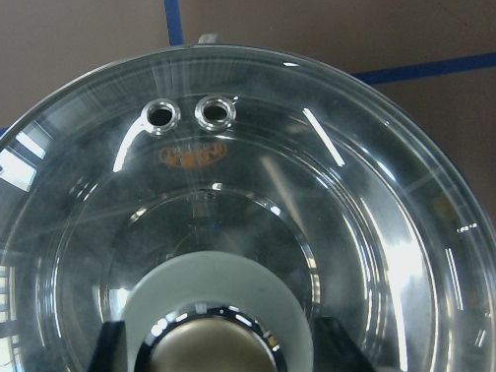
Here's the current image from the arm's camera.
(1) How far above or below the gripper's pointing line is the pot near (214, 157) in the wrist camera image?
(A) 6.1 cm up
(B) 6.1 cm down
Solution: (A) 6.1 cm up
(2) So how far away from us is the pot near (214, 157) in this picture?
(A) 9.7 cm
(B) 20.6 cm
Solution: (B) 20.6 cm
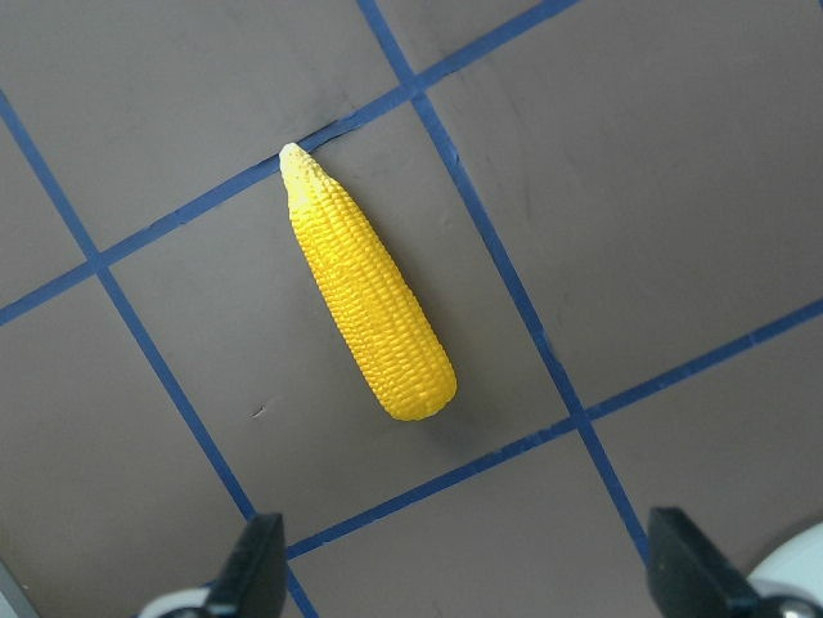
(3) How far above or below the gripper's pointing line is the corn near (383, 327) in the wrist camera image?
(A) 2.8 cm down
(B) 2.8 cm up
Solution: (B) 2.8 cm up
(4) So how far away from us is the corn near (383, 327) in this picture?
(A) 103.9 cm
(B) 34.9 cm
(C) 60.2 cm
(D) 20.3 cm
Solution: (B) 34.9 cm
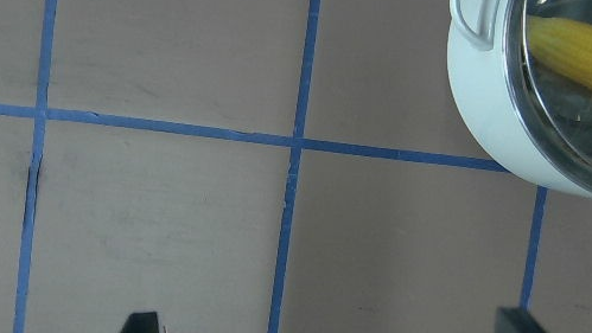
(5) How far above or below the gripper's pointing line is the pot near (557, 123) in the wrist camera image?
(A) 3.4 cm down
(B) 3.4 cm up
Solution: (B) 3.4 cm up
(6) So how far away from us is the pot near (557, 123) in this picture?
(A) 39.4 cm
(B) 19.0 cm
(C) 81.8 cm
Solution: (A) 39.4 cm
